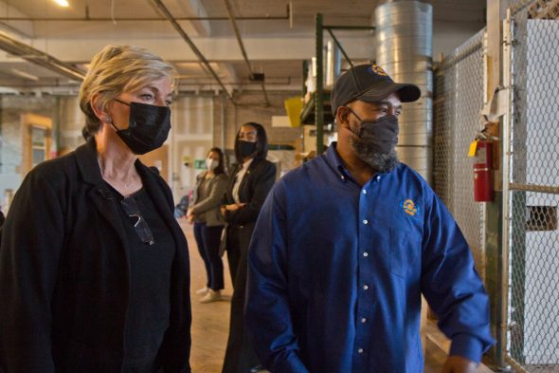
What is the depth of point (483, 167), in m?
3.062
